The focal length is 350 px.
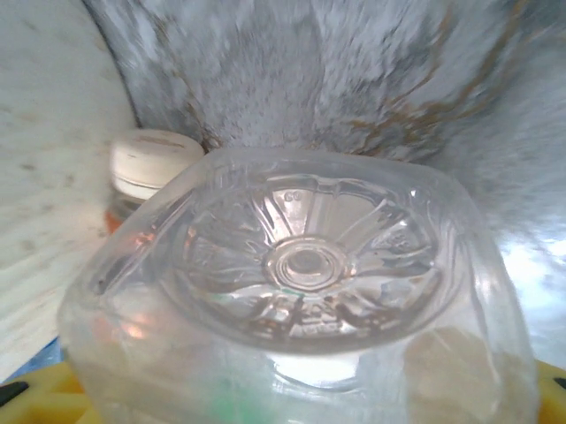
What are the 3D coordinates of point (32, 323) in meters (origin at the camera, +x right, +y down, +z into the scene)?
(-0.100, 0.044, 0.136)

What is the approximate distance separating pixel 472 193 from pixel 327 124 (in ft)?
0.162

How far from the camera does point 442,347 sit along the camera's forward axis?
0.076 metres

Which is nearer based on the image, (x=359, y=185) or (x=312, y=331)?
(x=312, y=331)

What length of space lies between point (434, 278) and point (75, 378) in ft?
0.288

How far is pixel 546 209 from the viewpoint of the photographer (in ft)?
0.315

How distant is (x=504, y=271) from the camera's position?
10.5 centimetres

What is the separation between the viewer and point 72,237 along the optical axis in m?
0.135

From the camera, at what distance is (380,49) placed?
9.7 centimetres

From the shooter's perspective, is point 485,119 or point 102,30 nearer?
point 485,119

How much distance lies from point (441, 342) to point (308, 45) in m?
0.090

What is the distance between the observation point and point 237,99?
0.124m

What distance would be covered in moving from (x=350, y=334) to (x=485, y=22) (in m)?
0.084

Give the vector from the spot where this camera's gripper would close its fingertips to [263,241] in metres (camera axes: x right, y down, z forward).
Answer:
(-0.008, -0.026, 0.014)

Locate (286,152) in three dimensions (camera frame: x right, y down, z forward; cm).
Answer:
(0.1, -2.1, 11.9)

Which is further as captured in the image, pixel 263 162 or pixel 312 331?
pixel 263 162

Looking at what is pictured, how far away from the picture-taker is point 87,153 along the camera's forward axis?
13.2 cm

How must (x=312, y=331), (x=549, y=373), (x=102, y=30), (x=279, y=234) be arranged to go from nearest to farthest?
(x=549, y=373)
(x=312, y=331)
(x=279, y=234)
(x=102, y=30)

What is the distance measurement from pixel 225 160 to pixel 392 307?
0.244 feet

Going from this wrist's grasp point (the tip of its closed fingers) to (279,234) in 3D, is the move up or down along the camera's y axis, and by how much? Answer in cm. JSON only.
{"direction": "up", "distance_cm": 2.9}

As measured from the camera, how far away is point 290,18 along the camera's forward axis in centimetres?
10.4

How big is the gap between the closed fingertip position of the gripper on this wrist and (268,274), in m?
0.020

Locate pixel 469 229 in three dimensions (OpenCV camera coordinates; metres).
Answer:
(0.055, 0.005, 0.101)

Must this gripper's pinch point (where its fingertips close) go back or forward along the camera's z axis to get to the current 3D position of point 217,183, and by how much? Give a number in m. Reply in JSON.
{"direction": "forward", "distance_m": 0.026}

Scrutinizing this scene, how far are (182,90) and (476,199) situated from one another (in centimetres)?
11.0

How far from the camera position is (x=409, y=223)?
0.103m

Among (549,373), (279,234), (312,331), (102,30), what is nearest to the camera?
(549,373)
